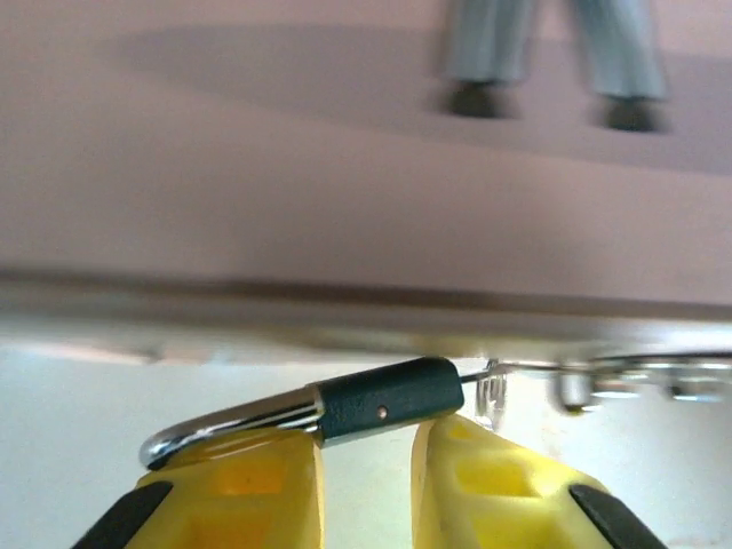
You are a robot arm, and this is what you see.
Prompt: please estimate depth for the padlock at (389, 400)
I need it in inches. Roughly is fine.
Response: 3 in or so.

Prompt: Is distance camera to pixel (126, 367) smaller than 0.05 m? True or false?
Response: false

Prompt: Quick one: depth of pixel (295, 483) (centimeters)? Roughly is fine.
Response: Roughly 6 cm from the viewpoint.

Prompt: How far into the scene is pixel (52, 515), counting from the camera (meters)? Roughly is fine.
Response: That's 0.10 m.

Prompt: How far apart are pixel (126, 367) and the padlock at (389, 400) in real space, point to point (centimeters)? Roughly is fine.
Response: 7 cm

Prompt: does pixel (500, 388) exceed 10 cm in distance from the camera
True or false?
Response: true

